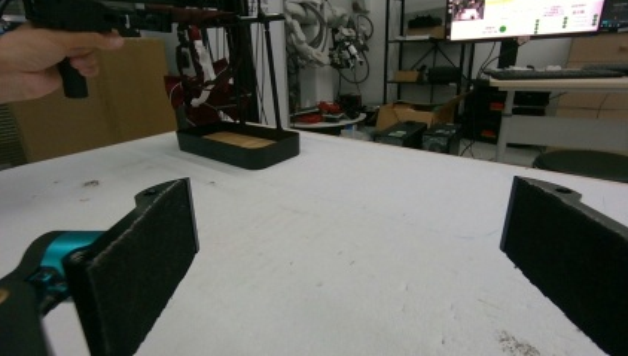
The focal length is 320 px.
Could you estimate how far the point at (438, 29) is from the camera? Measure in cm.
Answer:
roughly 280.3 cm
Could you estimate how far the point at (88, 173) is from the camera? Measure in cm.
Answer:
roughly 44.1 cm
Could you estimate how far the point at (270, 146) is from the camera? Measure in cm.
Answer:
roughly 42.5 cm
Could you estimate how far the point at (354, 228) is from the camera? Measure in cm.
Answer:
roughly 27.9 cm
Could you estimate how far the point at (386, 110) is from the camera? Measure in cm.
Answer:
roughly 269.5 cm
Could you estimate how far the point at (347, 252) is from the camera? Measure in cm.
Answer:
roughly 24.7 cm
